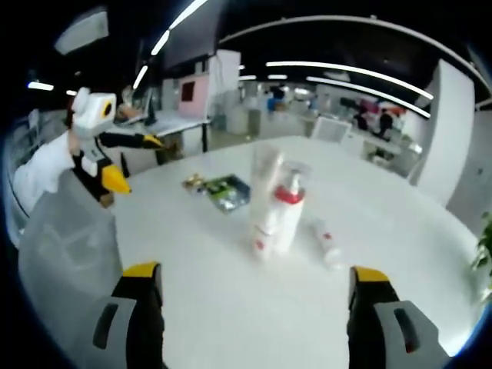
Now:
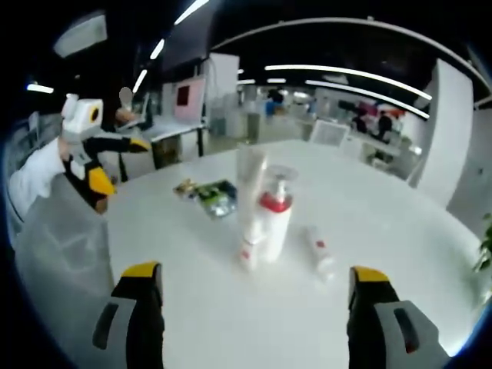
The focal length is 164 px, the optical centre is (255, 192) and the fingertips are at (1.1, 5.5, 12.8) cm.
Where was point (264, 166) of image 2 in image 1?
[280, 161]
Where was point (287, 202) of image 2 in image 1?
[300, 195]
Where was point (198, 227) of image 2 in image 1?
[207, 220]
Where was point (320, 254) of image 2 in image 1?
[328, 246]
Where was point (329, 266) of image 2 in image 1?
[335, 257]
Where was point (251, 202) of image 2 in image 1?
[266, 195]
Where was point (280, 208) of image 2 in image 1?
[293, 200]
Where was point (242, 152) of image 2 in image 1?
[258, 147]
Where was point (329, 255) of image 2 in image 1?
[336, 247]
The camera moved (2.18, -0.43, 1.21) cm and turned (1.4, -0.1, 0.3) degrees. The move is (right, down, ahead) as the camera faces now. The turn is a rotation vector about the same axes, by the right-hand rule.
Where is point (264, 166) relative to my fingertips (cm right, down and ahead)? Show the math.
Match in image 1: (280, 161)
Lens distortion: small
Without the rotation = (280, 161) rotated by (-1.4, 0.1, -0.3) degrees = (280, 165)
Parallax in x = 280 - 264 = 16 px
Pixels from centre = 280 - 255 = 25 px
Depth = (focal length * move right - pixels from centre * move ahead) / parallax = (164 * 2.18 - 25 * 1.21) / 16 = (357.52 - 30.25) / 16 = 327.27 / 16 = 20.5 cm
Right of the camera = (x - centre x) * depth / focal length = (264 - 255) * 20.5 / 164 = 1.1 cm
Down from the camera = (y - centre y) * depth / focal length = (166 - 192) * 20.5 / 164 = -3.2 cm
Offset = (right, down, depth) - fingertips = (1.1, -3.2, 20.5) - (1.1, 5.5, 12.8) = (0.0, -8.7, 7.7) cm
Is that point where the fingertips would close? no
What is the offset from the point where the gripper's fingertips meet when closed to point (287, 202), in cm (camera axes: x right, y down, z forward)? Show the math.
Match in image 1: (300, 195)
Lens distortion: too large to triangulate
Estimated depth ~ 21.6 cm
Right of the camera = (x - centre x) * depth / focal length = (287 - 255) * 21.6 / 164 = 4.2 cm
Down from the camera = (y - centre y) * depth / focal length = (202 - 192) * 21.6 / 164 = 1.3 cm
Offset = (right, down, depth) - fingertips = (4.2, 1.3, 21.6) - (1.1, 5.5, 12.8) = (3.1, -4.2, 8.8) cm
Is that point where the fingertips would close? no
